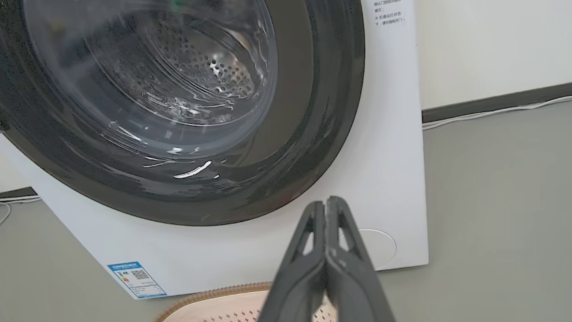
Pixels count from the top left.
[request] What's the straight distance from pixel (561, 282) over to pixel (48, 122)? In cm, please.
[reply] It's about 82.1 cm.
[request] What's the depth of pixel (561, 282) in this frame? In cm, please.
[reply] Roughly 49.1 cm from the viewpoint.
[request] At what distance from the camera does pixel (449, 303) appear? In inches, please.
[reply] Approximately 20.7 in.
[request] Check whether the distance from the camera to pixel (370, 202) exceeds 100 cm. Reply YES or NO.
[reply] NO
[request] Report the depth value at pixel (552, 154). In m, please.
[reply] The camera is 0.760 m from pixel (552, 154).
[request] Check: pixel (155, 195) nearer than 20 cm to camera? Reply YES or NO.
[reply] NO
